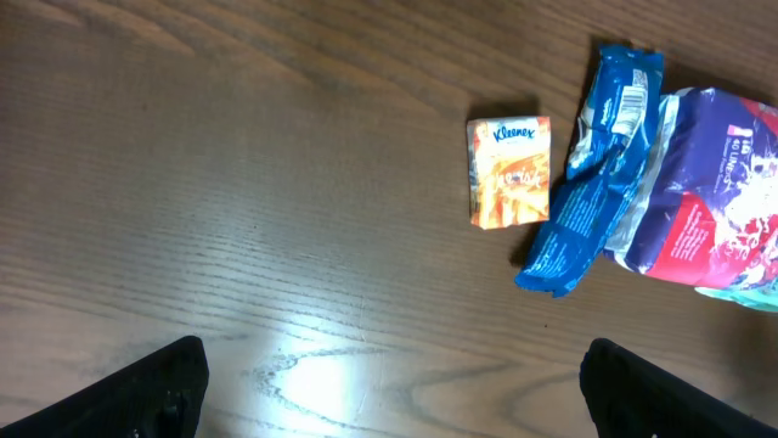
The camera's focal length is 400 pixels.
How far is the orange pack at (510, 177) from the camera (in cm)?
27.2
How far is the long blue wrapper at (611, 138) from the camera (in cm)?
29.1
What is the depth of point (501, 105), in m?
0.285
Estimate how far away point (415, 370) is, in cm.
32.0
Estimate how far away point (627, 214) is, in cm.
28.5
